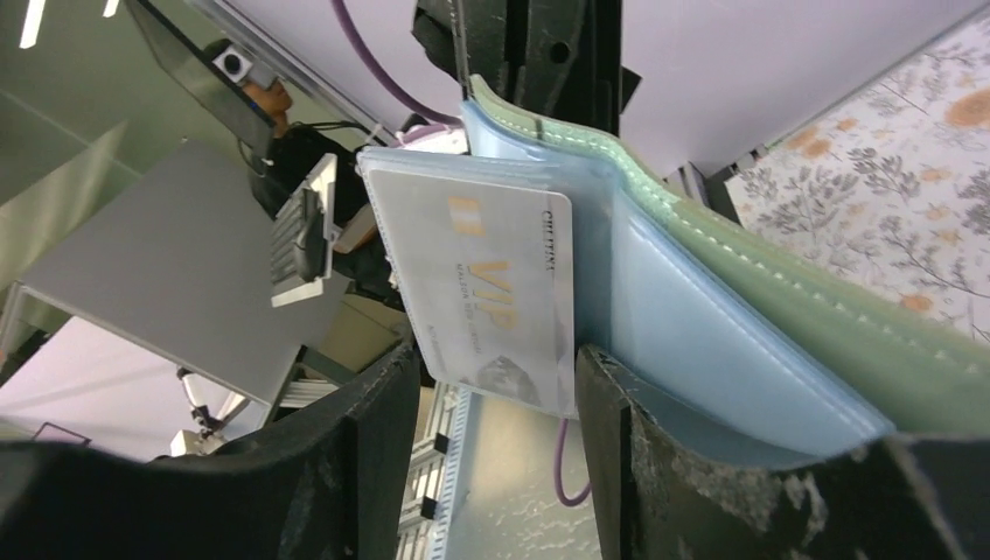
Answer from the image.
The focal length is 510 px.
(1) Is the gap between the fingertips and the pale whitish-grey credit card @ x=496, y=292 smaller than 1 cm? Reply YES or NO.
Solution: NO.
